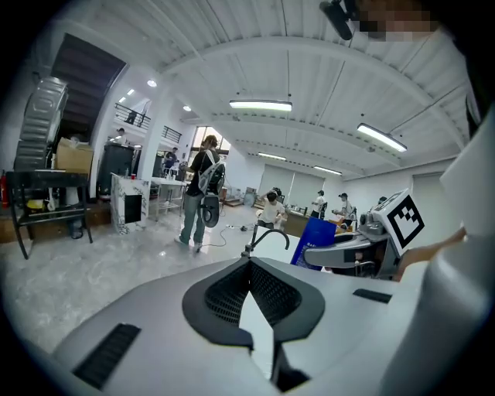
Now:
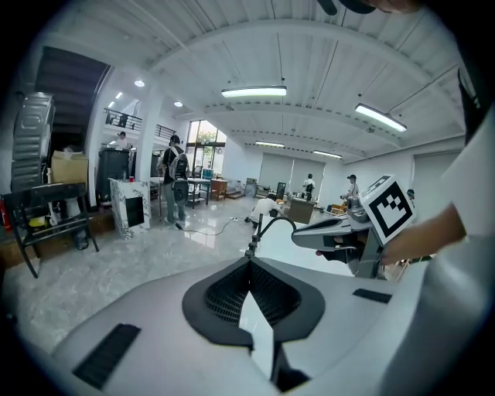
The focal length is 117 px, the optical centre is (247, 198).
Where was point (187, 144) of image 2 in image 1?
[192, 148]
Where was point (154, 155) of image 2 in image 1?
[158, 156]
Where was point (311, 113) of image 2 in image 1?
[314, 129]
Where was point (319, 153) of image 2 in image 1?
[320, 169]
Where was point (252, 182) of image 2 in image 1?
[251, 192]
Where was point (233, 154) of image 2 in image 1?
[235, 162]
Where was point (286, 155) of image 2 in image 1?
[287, 168]
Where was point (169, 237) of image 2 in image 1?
[164, 238]
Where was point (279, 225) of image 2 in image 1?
[273, 237]
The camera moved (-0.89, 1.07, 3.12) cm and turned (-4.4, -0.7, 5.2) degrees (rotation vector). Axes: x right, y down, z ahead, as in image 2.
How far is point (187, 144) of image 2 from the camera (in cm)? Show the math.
Same point in image 1: (192, 148)
Lens distortion: too large to triangulate
Depth ≈ 497.9 cm
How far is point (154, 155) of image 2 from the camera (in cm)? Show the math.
Same point in image 1: (158, 156)
Lens distortion: too large to triangulate
Depth ≈ 203.7 cm
